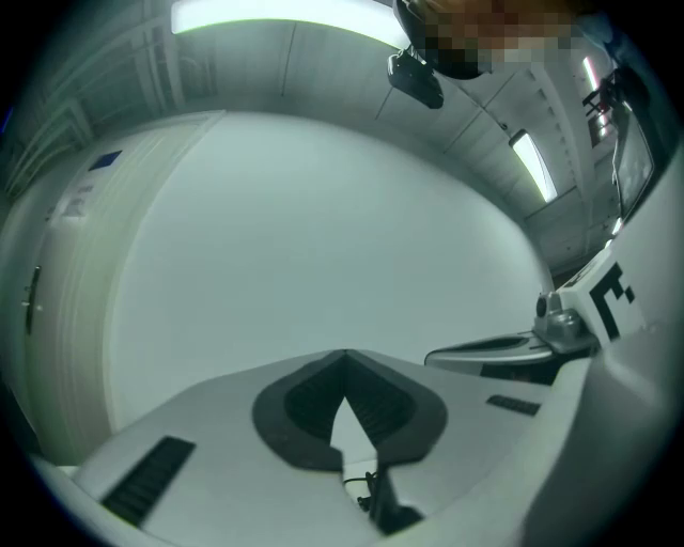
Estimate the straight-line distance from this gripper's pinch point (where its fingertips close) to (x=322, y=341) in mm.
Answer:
174

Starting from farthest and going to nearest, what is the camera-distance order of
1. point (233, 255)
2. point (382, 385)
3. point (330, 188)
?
1. point (330, 188)
2. point (233, 255)
3. point (382, 385)

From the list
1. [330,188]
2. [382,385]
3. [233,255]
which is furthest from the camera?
[330,188]

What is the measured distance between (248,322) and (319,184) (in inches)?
12.57

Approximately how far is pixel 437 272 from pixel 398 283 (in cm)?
13.1

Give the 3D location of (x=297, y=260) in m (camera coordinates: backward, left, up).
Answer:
(-0.286, 0.082, 0.023)

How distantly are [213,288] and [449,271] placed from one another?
1.740ft

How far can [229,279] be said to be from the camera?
23.9 cm

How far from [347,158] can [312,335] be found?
44.5 centimetres

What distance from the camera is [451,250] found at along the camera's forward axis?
0.412 metres

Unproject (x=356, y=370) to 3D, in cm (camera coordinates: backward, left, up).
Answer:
(-8.4, -0.8, -5.6)

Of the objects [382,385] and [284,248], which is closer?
[382,385]

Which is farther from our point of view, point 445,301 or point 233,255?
point 445,301

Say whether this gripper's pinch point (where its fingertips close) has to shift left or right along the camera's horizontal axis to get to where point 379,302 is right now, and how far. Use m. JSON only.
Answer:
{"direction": "right", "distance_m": 0.066}

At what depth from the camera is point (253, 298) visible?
24.6 centimetres

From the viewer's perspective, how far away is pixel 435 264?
0.381 m

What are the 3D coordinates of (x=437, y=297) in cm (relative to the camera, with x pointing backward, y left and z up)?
(-35.9, -23.1, -6.1)

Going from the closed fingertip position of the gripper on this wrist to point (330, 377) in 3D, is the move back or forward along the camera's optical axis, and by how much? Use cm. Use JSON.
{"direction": "back", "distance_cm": 2.8}

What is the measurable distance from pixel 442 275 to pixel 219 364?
513 millimetres

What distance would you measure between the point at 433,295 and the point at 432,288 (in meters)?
0.016

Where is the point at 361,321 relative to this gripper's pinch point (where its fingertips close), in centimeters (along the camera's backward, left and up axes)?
(-18.4, -2.7, -3.8)

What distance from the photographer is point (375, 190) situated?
38.3 centimetres

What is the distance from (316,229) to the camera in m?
0.313

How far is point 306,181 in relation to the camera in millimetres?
335

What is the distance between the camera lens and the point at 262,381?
2.40 inches

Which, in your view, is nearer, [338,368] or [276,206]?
[338,368]

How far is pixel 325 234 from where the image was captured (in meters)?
0.315
